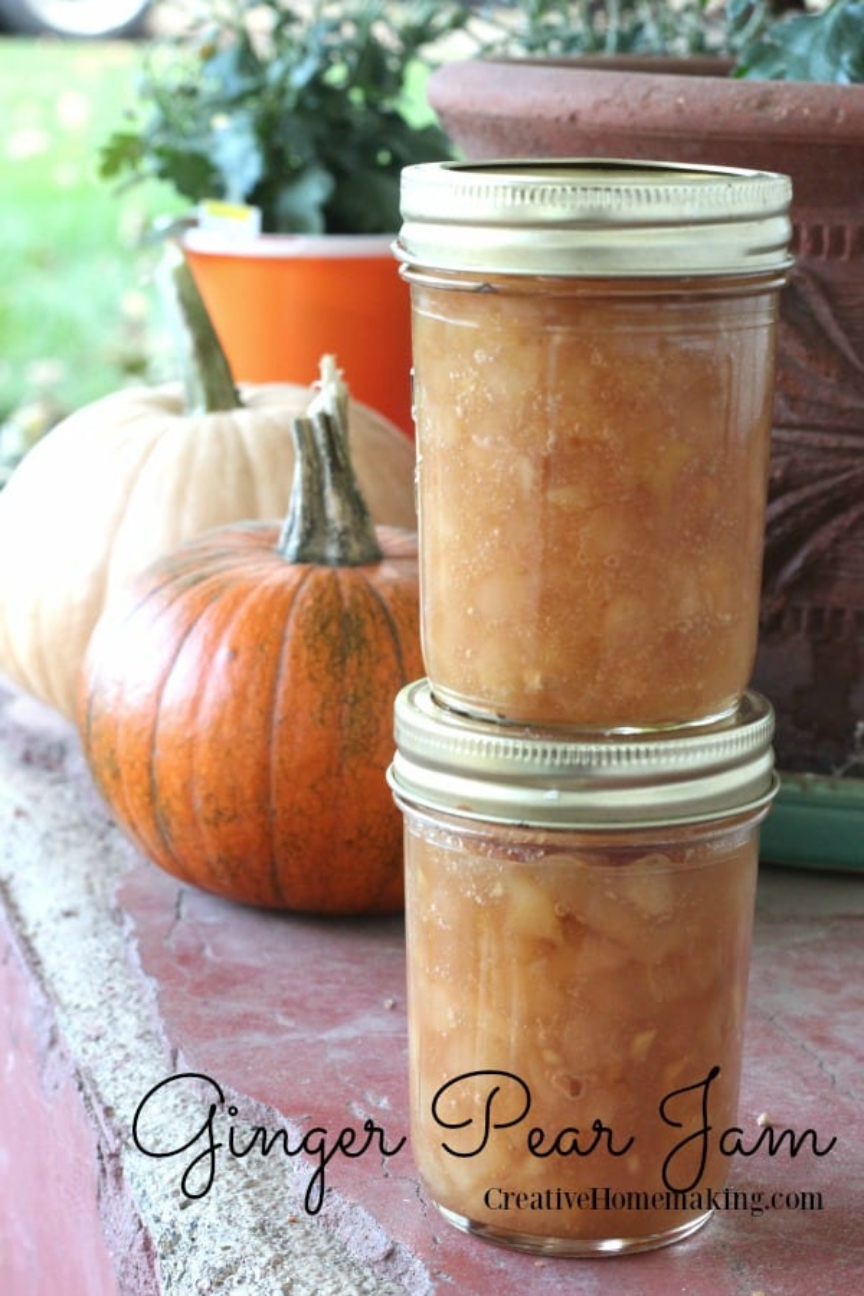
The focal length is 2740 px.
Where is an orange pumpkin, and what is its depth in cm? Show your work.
Position in the image: (265, 696)
Opposite edges: (235, 899), (304, 419)
Apparent size = √((304 - 235)² + (899 - 419)²) = 485 px
Actual size ≈ 12.5 cm
Depth = focal length · actual size / apparent size = 2740 · 12.5 / 485 = 70.6 cm
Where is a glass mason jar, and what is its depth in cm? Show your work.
Position in the image: (575, 971)
Opposite edges: (570, 1252), (579, 742)
Apparent size = √((579 - 570)² + (1252 - 742)²) = 510 px
Actual size ≈ 9.8 cm
Depth = focal length · actual size / apparent size = 2740 · 9.8 / 510 = 52.7 cm
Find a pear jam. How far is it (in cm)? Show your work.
Position in the image: (592, 435)
Opposite edges: (588, 725), (596, 163)
Apparent size = √((596 - 588)² + (725 - 163)²) = 562 px
Actual size ≈ 10.3 cm
Depth = focal length · actual size / apparent size = 2740 · 10.3 / 562 = 50.2 cm
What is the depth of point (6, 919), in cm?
72.9
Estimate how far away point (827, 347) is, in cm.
69.7
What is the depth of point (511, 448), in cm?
50.5
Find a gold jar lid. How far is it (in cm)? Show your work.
Position in the image: (595, 219)
Opposite edges: (402, 216), (788, 222)
Apparent size = √((788 - 402)² + (222 - 216)²) = 386 px
Actual size ≈ 6.9 cm
Depth = focal length · actual size / apparent size = 2740 · 6.9 / 386 = 49.0 cm
